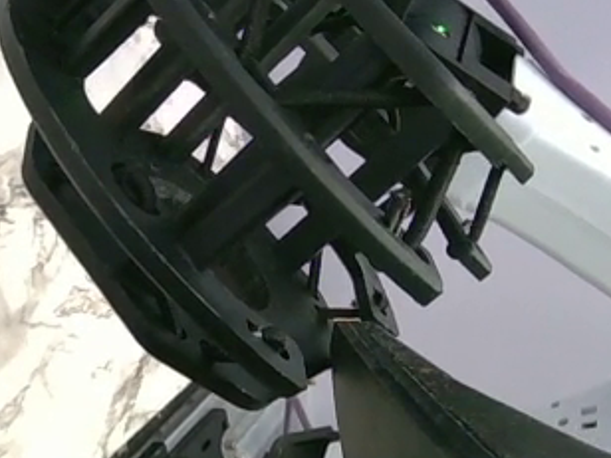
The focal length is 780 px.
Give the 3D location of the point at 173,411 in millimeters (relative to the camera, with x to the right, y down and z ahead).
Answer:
(-105, 145, 606)

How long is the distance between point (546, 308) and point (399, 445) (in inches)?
27.48

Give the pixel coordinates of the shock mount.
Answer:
(243, 155)

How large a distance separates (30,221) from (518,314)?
497mm

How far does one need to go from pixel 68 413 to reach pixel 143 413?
3.53 inches

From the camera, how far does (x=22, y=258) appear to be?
1.487ft

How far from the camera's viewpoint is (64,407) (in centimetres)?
48.0

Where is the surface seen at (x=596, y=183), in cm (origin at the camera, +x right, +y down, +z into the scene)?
(11.5, -1.8, 33.3)

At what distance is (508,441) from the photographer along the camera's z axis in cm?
9.0

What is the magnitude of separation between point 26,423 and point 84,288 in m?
0.101

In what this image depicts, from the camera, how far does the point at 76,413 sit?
1.610 ft

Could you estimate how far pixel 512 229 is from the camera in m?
0.350

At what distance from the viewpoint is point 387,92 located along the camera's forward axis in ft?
0.457

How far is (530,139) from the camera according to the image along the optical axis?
32.3 cm

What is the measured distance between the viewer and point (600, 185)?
0.333m
